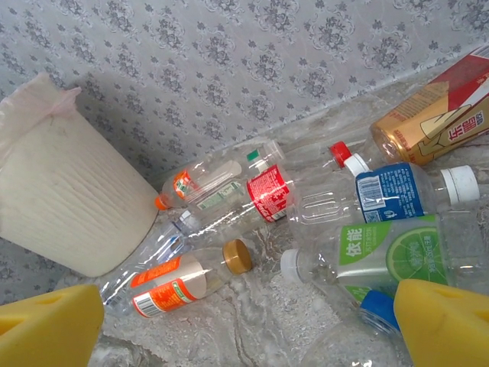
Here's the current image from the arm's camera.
Operator: Sweeping the blue cap seen at x=378, y=306 closer to the gold cap seen at x=238, y=257: fingers go on which side of the blue cap seen at x=378, y=306, left or right, in the camera view?
Robot: right
Operator: After trading the spots of the gold cap seen at x=238, y=257 and the blue cap seen at x=378, y=306, which way would the blue cap seen at x=378, y=306 have moved in the picture, left or right?
Robot: left
Operator: To keep a napkin apart from the carton seen at x=439, y=107, which side of the photo, right or left, should it be placed on?
Robot: left
Operator: If a depth map placed the gold cap seen at x=238, y=257 at the distance where the blue cap seen at x=378, y=306 really is, would the mapped distance for the gold cap seen at x=238, y=257 be too low or too high?
Robot: too low
